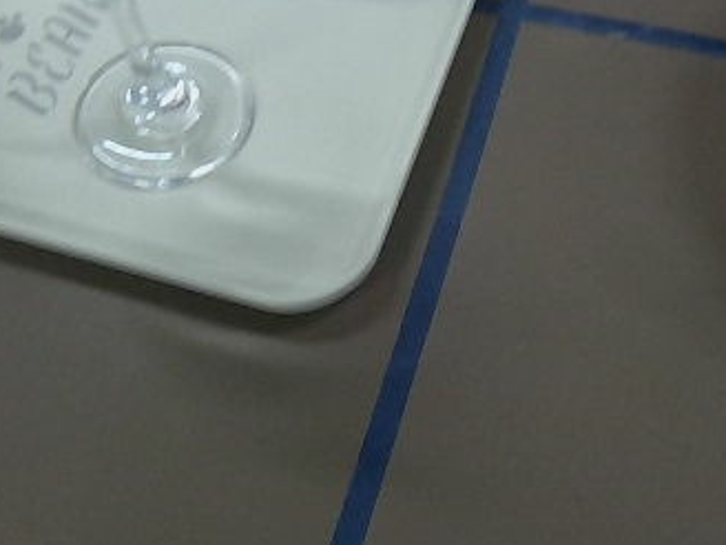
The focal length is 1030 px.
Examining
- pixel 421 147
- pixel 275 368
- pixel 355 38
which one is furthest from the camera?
pixel 355 38

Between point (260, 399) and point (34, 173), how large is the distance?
0.132 m

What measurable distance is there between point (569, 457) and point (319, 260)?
0.112m

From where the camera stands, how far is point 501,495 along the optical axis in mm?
328

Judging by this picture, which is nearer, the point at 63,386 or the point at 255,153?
the point at 63,386

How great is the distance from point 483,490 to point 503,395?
3.4cm

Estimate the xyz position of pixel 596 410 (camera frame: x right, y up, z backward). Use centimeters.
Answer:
(7.8, -4.6, -33.9)

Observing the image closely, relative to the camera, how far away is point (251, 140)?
40.0 centimetres

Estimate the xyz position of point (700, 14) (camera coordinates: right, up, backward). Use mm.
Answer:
(138, 105, -417)

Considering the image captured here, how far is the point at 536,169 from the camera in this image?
0.386 meters

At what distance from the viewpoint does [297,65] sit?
1.364 feet

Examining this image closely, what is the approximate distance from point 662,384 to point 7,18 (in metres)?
0.304

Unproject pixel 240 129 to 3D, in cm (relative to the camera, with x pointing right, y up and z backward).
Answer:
(-4.8, 5.6, -40.2)

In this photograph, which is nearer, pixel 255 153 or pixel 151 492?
pixel 151 492

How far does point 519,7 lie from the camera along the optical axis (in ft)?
1.396

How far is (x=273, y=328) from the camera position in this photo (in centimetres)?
36.2

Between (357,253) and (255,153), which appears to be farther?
(255,153)

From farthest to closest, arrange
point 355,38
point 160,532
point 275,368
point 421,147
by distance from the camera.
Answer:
point 355,38
point 421,147
point 275,368
point 160,532

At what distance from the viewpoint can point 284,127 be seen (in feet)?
1.318

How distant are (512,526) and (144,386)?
0.132 meters

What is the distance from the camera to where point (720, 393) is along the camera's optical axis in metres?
0.340

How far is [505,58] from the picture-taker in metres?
0.413

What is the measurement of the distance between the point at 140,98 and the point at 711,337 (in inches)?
9.21
